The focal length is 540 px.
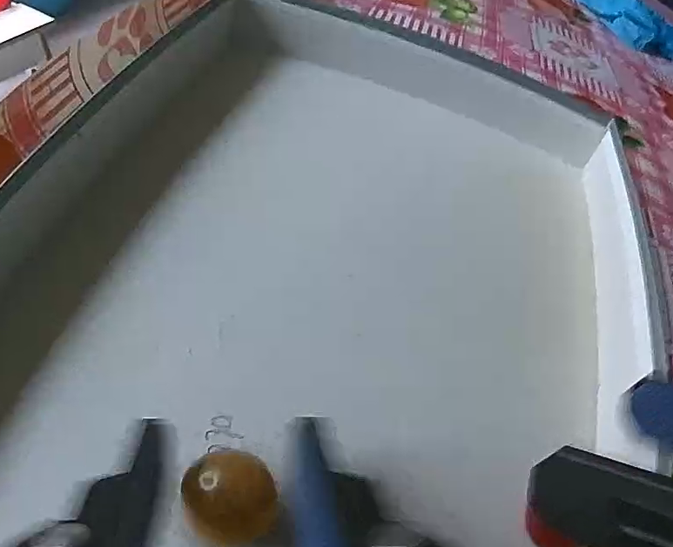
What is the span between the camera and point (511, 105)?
10.02 inches

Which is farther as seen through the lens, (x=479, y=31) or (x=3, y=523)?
(x=479, y=31)

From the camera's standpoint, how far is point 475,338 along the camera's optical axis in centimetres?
17.7

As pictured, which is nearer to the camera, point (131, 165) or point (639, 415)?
point (639, 415)

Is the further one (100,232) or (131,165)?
(131,165)

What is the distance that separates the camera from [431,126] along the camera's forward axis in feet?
0.826

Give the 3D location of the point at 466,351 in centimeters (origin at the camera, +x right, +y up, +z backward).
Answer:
(4.3, -2.5, -17.3)

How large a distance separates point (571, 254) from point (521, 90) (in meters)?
0.087

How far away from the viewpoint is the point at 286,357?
156 millimetres

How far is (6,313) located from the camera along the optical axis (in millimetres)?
142

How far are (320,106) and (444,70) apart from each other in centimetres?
6.7

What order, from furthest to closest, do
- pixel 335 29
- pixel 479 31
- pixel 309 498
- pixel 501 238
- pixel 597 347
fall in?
1. pixel 479 31
2. pixel 335 29
3. pixel 501 238
4. pixel 597 347
5. pixel 309 498

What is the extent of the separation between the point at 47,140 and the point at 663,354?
208 mm

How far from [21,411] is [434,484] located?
0.117 m

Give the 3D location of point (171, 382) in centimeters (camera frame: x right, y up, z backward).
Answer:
(-4.5, -3.1, -14.2)

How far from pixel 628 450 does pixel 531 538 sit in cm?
4.1

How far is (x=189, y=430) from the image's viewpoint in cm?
13.5

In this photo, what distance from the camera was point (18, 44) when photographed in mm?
953

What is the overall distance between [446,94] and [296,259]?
13.8cm

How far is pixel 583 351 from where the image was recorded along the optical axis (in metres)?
0.185

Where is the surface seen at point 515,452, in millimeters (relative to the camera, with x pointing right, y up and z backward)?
(57, -53, -153)

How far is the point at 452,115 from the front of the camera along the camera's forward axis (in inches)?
10.37

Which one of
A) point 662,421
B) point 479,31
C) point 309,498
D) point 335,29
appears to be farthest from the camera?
point 479,31
